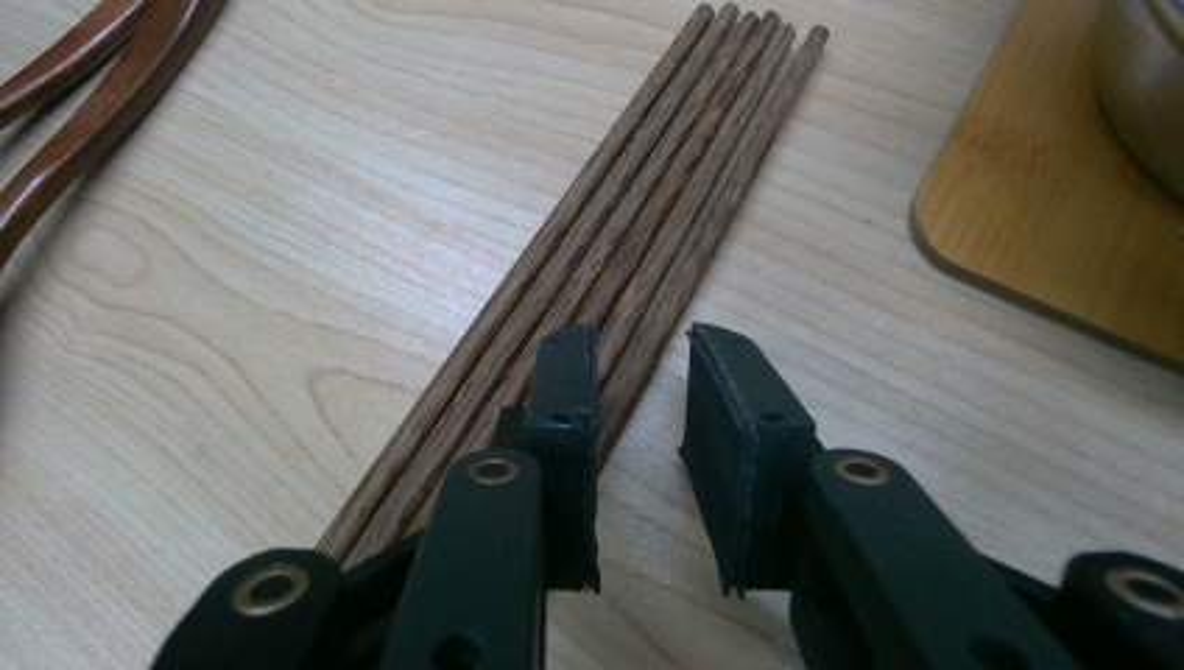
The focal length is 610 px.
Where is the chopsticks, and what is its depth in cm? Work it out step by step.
Location: (601, 266)
Edge pixels: (522, 254), (659, 350)
Size in the image = sqrt((659 - 522)^2 + (350 - 254)^2) = 167 px
True size ≈ 3.5 cm
Distance = focal length * true size / size in the image = 610 * 3.5 / 167 = 12.8 cm
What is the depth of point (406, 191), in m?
0.143
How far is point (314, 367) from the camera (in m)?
0.129
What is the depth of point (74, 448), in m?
0.127
